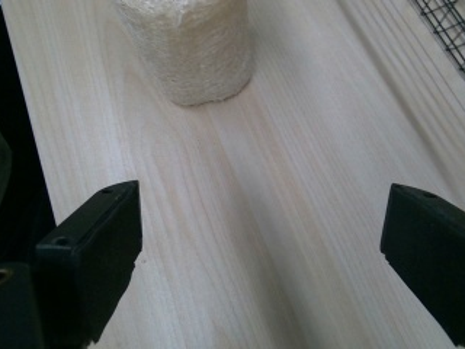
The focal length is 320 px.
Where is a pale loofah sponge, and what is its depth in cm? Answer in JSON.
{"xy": [191, 35], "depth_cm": 13.1}
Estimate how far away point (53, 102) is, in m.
0.204
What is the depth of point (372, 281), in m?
0.158
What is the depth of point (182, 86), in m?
0.171
